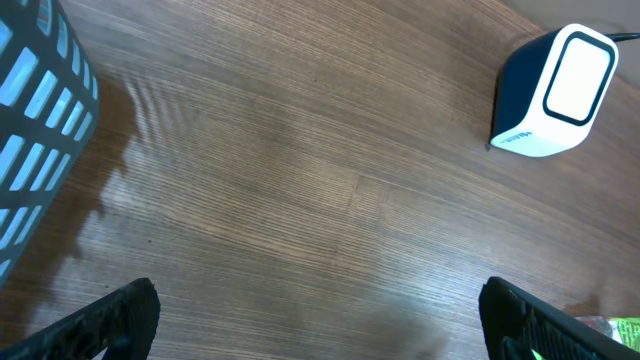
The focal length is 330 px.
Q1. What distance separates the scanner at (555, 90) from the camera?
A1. 330 mm.

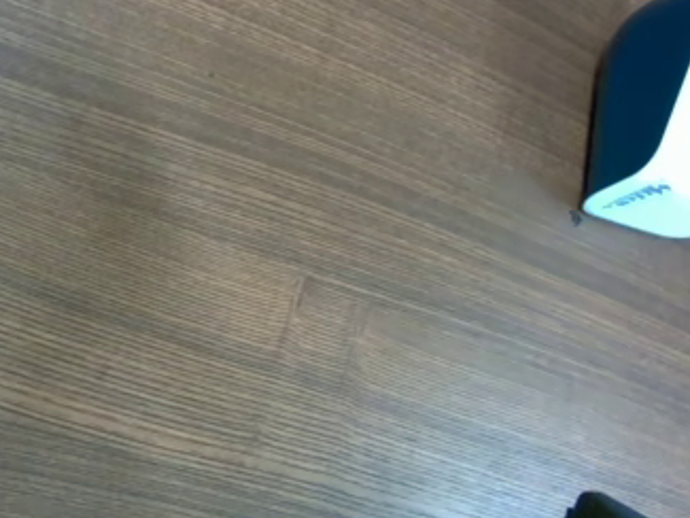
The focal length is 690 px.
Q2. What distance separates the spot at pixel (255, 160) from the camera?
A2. 332 mm.

